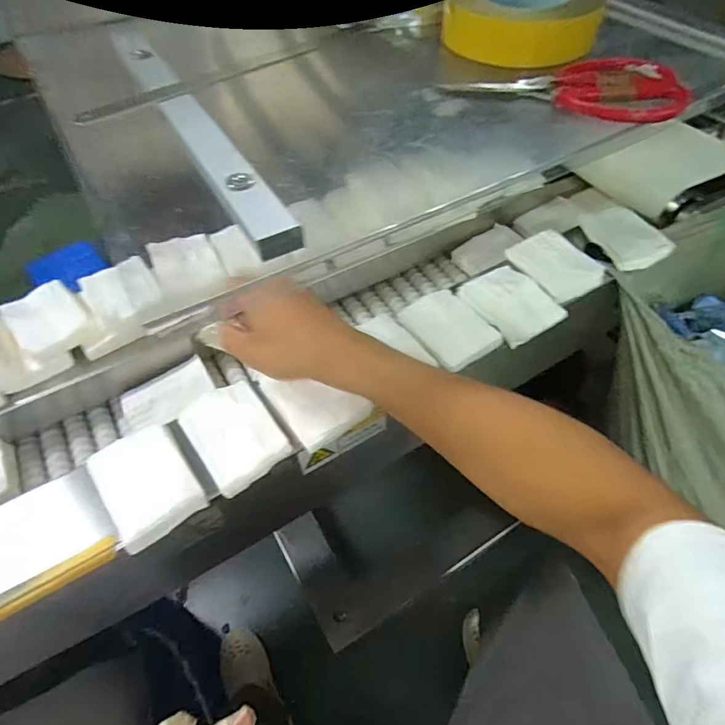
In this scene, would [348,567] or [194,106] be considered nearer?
[194,106]

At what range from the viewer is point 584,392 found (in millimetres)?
802

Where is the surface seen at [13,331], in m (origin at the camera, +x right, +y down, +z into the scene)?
(-0.372, -0.033, 0.499)

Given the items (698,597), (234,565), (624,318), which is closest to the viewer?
(698,597)

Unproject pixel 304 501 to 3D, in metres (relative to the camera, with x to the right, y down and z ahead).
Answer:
(-0.084, 0.200, 0.673)

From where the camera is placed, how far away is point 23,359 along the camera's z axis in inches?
19.44

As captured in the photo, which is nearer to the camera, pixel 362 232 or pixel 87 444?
pixel 87 444

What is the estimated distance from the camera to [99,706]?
2.309 feet

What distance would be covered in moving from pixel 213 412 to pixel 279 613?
101.0cm

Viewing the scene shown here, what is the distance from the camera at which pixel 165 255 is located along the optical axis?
0.566m

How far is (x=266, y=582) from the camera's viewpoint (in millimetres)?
1364

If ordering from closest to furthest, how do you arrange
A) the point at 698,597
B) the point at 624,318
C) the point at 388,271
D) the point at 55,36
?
the point at 698,597, the point at 55,36, the point at 624,318, the point at 388,271

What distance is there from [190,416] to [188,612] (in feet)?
3.166

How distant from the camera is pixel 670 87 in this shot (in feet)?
1.207

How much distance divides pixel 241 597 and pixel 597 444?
4.052ft

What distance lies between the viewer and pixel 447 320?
0.537 m

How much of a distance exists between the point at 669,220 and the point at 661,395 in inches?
9.65

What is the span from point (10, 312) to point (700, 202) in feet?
2.912

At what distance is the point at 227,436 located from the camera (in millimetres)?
436

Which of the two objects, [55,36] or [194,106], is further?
[55,36]

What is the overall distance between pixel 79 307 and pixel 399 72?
44.5 centimetres

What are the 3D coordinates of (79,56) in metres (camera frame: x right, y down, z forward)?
(-0.320, -0.346, 0.531)

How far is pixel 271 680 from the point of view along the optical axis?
1.001 metres
